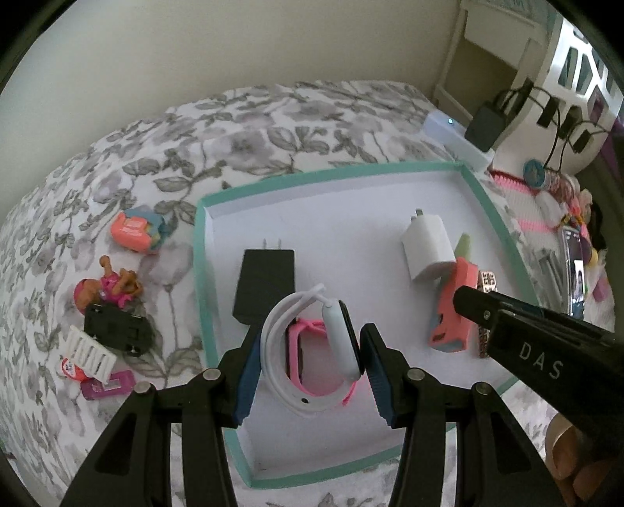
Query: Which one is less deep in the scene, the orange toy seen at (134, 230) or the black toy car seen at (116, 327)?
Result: black toy car
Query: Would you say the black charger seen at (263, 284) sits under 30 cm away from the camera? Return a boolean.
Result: true
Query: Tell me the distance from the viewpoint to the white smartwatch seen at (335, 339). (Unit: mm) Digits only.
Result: 102
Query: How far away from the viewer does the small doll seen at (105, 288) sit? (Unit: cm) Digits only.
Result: 15.6
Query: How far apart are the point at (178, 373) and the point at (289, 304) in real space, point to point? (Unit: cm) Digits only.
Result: 12.5
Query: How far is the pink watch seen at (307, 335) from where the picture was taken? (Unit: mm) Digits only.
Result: 173
